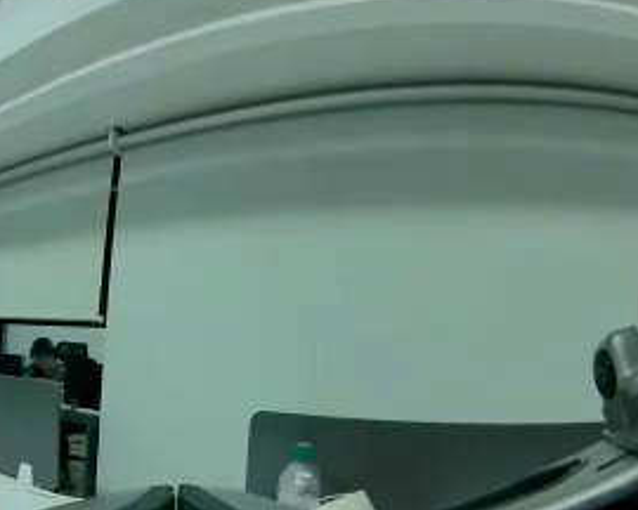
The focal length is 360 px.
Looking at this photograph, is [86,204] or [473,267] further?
[86,204]

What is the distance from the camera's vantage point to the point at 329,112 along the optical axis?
0.95 metres

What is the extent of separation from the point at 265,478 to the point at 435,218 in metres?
0.65

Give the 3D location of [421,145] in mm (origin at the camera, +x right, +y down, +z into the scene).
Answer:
(252, -260, 909)

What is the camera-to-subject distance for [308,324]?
0.81 m

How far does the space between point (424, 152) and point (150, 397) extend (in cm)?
90.3

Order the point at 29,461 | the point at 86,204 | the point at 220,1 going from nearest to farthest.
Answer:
the point at 29,461, the point at 220,1, the point at 86,204

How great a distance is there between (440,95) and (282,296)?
63.0 centimetres

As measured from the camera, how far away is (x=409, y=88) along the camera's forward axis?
921 millimetres

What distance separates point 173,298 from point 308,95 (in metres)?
0.63

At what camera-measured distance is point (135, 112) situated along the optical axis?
91.7 centimetres

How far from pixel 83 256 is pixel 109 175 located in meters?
0.27

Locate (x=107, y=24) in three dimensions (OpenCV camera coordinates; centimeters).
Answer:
(-51.5, -67.1, 80.3)

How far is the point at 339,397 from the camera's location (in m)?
0.77

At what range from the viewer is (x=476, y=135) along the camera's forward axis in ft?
2.97

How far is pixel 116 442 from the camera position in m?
0.75

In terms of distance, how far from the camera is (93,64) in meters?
0.90

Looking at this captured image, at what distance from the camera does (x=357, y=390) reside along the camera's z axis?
770 mm

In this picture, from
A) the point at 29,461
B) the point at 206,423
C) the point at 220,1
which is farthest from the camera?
the point at 220,1

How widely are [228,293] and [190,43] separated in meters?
0.64

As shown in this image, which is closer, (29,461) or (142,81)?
(29,461)

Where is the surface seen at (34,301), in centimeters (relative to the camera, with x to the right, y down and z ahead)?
(-88.1, 13.0, 87.8)

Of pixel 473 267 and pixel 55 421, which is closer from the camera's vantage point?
pixel 55 421
